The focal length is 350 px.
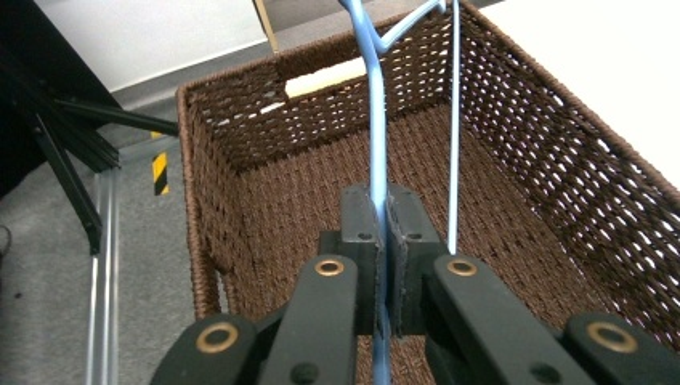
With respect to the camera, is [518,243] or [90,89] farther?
[90,89]

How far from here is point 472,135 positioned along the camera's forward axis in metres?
0.366

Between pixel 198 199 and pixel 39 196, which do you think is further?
pixel 39 196

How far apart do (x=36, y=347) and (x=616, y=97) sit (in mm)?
1368

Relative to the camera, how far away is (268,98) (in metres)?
0.323

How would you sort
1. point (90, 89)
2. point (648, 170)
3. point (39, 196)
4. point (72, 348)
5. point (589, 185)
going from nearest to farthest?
point (648, 170) < point (589, 185) < point (72, 348) < point (90, 89) < point (39, 196)

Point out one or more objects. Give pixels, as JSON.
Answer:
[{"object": "blue wire hanger", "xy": [372, 151]}]

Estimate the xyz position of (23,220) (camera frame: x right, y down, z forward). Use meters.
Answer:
(-1.082, 0.095, 1.179)

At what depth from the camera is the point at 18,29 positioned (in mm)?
891

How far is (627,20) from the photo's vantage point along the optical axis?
43.1 cm

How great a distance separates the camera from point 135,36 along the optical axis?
1.207 meters

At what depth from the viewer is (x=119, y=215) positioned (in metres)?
1.135

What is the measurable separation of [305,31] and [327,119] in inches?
51.44

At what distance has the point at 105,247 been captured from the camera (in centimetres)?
107.7

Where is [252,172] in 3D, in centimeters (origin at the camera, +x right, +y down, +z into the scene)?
(-9.5, -2.2, 37.8)

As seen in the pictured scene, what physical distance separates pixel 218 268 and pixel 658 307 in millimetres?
290

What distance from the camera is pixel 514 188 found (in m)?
0.328

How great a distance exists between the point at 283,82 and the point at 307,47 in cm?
3.8
